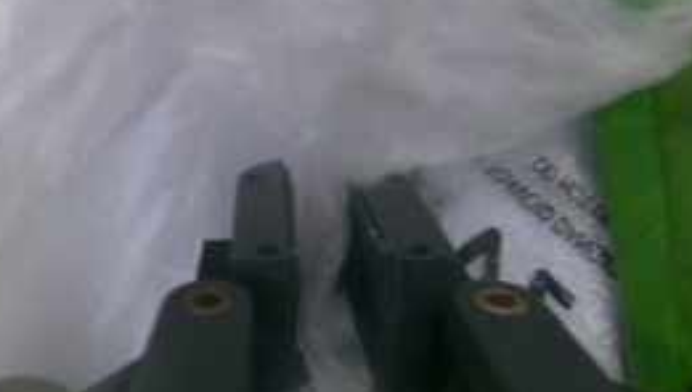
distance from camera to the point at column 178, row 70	124 millimeters.
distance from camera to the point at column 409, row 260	74 millimeters.
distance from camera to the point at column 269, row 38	128 millimeters.
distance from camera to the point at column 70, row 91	123 millimeters.
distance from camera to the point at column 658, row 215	111 millimeters.
